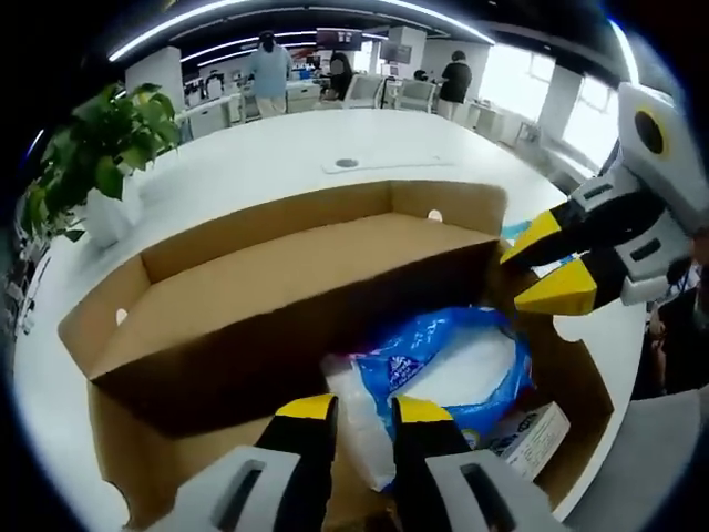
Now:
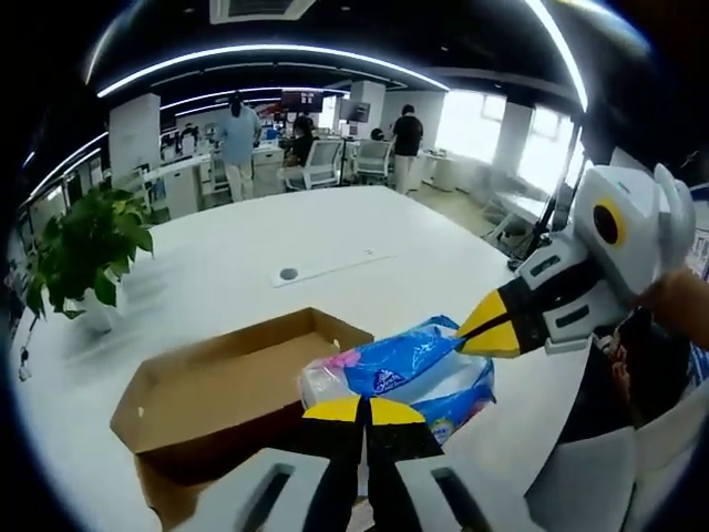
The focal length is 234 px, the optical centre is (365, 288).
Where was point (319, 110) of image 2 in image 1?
[358, 48]
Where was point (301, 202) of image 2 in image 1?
[349, 116]
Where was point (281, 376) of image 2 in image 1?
[360, 243]
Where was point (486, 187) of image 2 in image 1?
[532, 144]
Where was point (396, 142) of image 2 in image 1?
[442, 86]
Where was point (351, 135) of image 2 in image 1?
[392, 75]
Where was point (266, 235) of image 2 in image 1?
[314, 136]
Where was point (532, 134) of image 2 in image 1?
[580, 101]
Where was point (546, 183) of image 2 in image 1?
[591, 152]
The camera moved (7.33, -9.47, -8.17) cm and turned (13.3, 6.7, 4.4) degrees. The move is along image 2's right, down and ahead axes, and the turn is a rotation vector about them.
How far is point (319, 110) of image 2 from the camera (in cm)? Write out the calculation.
Same point in image 1: (358, 48)
Lens distortion: too large to triangulate
Depth ≈ 236.3 cm
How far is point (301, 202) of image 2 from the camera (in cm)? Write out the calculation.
Same point in image 1: (349, 116)
Lens distortion: too large to triangulate
Depth ≈ 85.0 cm
